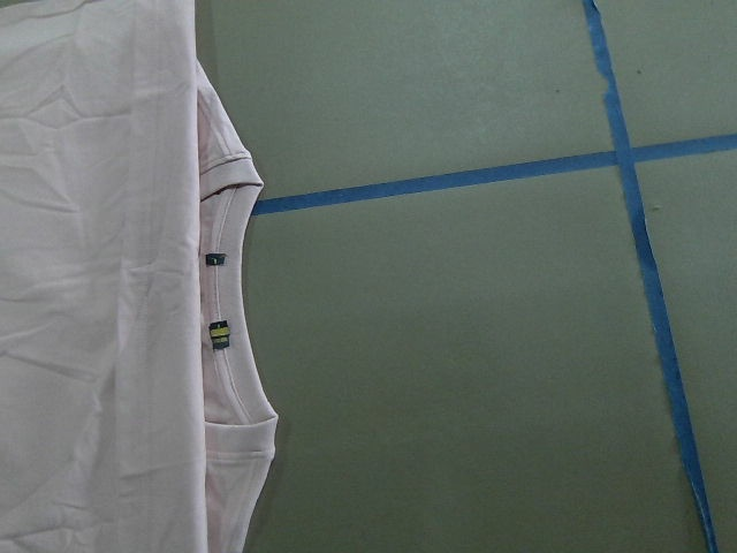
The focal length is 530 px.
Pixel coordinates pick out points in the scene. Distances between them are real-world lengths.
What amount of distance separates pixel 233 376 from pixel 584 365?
219mm

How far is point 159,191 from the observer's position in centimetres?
36.3

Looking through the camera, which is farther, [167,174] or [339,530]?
[167,174]

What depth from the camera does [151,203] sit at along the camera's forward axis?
36.2 cm

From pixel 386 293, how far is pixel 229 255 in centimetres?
10.8

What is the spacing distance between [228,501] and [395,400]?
0.12 meters

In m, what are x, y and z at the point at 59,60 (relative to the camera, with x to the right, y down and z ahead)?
(-0.232, -0.160, 0.395)

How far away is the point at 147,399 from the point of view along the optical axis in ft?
1.10

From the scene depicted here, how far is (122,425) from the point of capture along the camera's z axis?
0.34m

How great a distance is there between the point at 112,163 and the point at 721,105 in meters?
0.42

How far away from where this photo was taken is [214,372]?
0.34 metres

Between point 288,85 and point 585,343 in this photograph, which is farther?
point 288,85

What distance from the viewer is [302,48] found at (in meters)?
0.38

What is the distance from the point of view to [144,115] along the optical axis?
37.9 cm

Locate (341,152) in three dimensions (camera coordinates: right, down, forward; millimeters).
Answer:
(-20, -84, 365)

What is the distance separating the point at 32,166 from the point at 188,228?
13.1cm

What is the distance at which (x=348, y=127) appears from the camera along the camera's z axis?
0.37 m

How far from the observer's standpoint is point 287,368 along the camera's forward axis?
1.116ft

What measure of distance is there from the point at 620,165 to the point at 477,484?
22.3cm

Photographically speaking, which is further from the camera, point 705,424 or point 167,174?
point 167,174

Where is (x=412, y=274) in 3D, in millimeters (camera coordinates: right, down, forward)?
(28, 0, 345)
